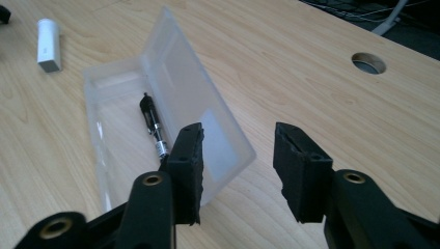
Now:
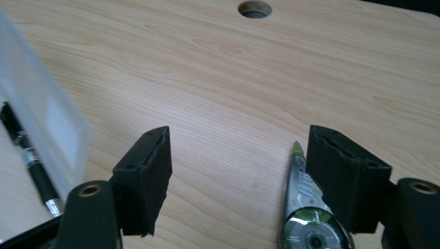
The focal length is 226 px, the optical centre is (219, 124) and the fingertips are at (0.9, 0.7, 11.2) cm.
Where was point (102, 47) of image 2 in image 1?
[223, 63]
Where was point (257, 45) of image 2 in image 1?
[369, 100]
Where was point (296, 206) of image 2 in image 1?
out of view
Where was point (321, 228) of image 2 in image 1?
out of view
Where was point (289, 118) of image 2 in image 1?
[396, 186]
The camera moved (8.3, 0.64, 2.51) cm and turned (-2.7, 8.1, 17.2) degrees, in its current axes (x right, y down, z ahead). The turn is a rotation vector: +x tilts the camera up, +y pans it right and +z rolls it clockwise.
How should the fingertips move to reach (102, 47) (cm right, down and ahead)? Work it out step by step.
Match in image 1: (223, 63)
Lens distortion: small
Without the rotation = (223, 63) rotated by (2.7, -8.1, -17.2) degrees = (171, 57)
Parallax in x = 171 - 102 = 69 px
Pixels from centre = 171 - 219 = -48 px
Depth = (focal length * move right - pixels from centre * move ahead) / parallax = (226 * 8.3 - (-48) * 2.51) / 69 = (1875.8 - (-120.48)) / 69 = 1996.28 / 69 = 28.9 cm
Right of the camera: about -15.1 cm
Down from the camera: about -10.0 cm
Offset = (right, down, depth) - fingertips = (-15.1, -10.0, 28.9) - (0.9, 0.7, 11.2) = (-16.0, -10.7, 17.7) cm
Is that point where the fingertips would close? no
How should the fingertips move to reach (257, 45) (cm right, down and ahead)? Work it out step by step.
Match in image 1: (369, 100)
Lens distortion: small
Without the rotation = (369, 100) rotated by (2.7, -8.1, -17.2) degrees = (314, 55)
Parallax in x = 314 - 257 = 57 px
Pixels from centre = 314 - 219 = 95 px
Depth = (focal length * move right - pixels from centre * move ahead) / parallax = (226 * 8.3 - 95 * 2.51) / 57 = (1875.8 - 238.45) / 57 = 1637.35 / 57 = 28.7 cm
Right of the camera = (x - centre x) * depth / focal length = (257 - 219) * 28.7 / 226 = 4.8 cm
Down from the camera = (y - centre y) * depth / focal length = (45 - 124) * 28.7 / 226 = -10.0 cm
Offset = (right, down, depth) - fingertips = (4.8, -10.0, 28.7) - (0.9, 0.7, 11.2) = (3.9, -10.7, 17.5) cm
Is that point where the fingertips would close? no
